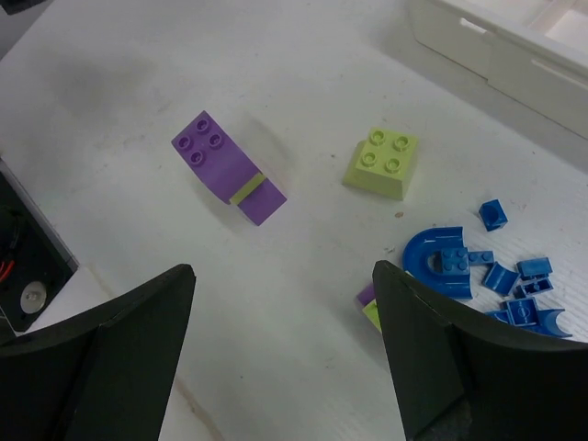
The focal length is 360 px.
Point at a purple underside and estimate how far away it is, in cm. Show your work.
Location: (266, 197)
Edges: (247, 216), (277, 189)
Size in the image = sqrt((277 - 247)^2 + (216 - 189)^2) = 40 px
Physical size ≈ 3.1 cm
Depth = focal length * physical size / size in the image = 360 * 3.1 / 40 = 27.9 cm
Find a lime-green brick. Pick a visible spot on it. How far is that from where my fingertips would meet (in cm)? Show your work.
Where the fingertips would meet: at (283, 270), depth ≈ 14.9 cm
Lime-green brick: at (382, 164), depth ≈ 23.2 cm
Ahead = object depth - fingertip depth = 23.2 - 14.9 = 8.3 cm
Right of the fingertips ≈ 6.1 cm
Down from the fingertips ≈ -5.6 cm
Total distance = sqrt(ahead^2 + right^2 + down^2) = sqrt(8.3^2 + 6.1^2 + (-5.6)^2) = 11.7 cm
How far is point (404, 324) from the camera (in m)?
0.107
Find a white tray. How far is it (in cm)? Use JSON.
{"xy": [525, 45], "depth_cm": 20.6}
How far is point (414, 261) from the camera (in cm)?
23.6
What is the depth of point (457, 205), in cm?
24.8
